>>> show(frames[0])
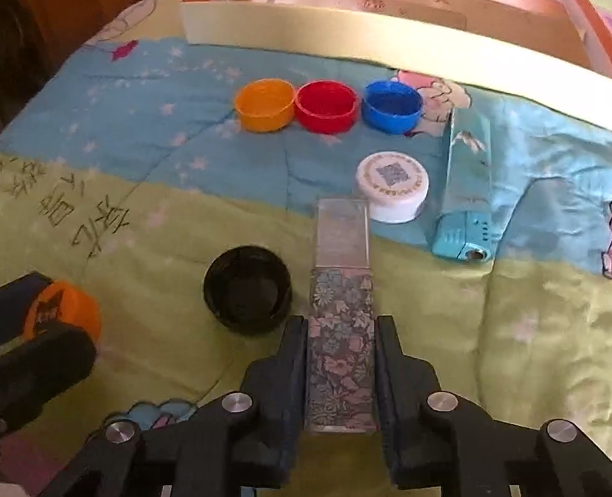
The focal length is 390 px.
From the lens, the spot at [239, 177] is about 16.9 cm away.
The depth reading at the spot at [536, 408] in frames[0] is 10.7 cm.
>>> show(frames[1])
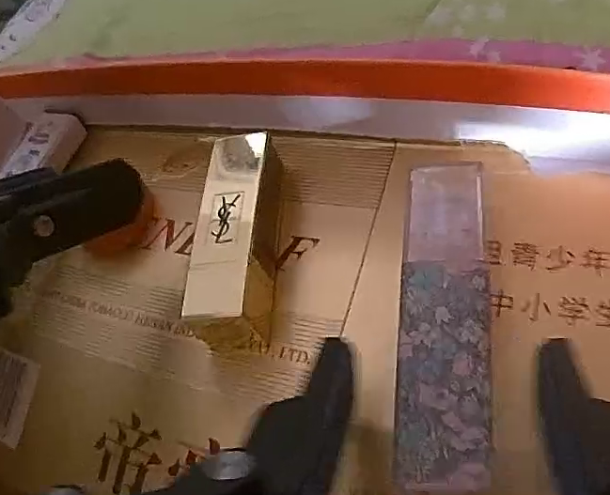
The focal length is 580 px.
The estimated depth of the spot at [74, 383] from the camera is 16.4 cm.
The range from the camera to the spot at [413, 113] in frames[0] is 16.9 cm.
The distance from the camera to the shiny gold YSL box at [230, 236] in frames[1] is 15.2 cm.
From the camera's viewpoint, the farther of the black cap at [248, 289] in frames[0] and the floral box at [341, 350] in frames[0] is the black cap.
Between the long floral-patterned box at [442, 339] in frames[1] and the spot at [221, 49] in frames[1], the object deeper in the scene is the spot at [221, 49] in frames[1].
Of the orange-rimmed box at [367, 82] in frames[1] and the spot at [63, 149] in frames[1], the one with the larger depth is the spot at [63, 149] in frames[1].
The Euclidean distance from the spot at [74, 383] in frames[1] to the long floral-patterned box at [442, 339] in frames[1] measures 11.2 cm.
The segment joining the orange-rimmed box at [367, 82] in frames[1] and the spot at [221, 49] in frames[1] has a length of 9.7 cm.
